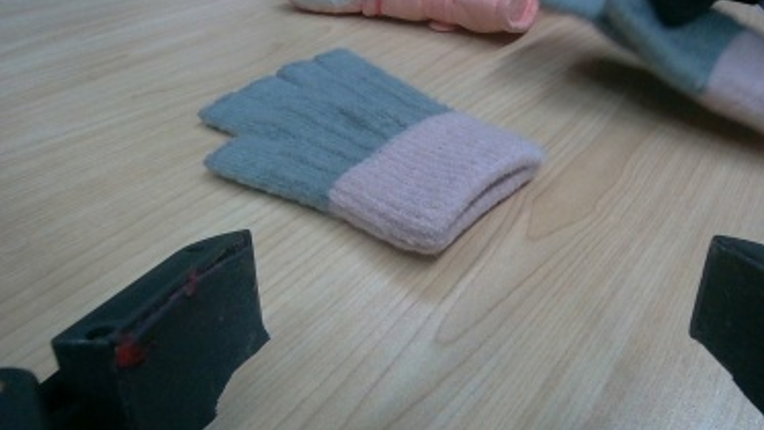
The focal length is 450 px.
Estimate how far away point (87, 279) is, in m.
0.154
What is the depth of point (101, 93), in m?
0.248
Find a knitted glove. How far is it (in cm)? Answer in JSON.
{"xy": [349, 146], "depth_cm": 19.9}
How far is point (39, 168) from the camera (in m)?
0.198
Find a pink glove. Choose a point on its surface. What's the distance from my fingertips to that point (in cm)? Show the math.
Where the fingertips would meet: at (472, 263), depth ≈ 11.4 cm
Pink glove: at (480, 9), depth ≈ 28.8 cm
Forward = object depth - fingertip depth = 28.8 - 11.4 = 17.4 cm
Right of the fingertips ≈ 2.0 cm
Down from the fingertips ≈ -15.4 cm
Distance = √(forward² + right² + down²) = √(17.4² + 2.0² + (-15.4)²) = 23.3 cm
